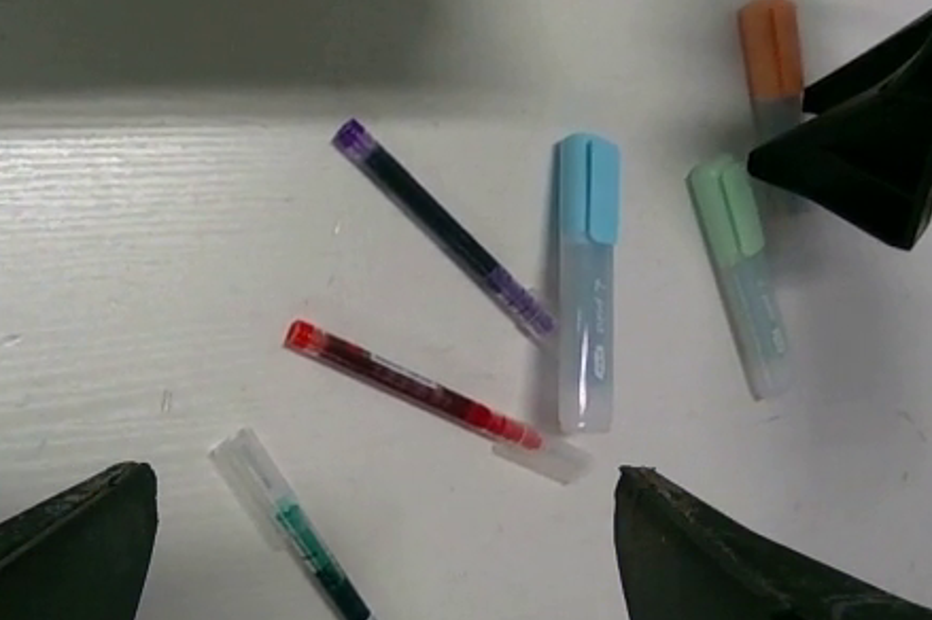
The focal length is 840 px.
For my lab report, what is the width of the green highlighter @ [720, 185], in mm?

about 23 mm

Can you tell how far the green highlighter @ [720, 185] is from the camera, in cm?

about 36.3 cm

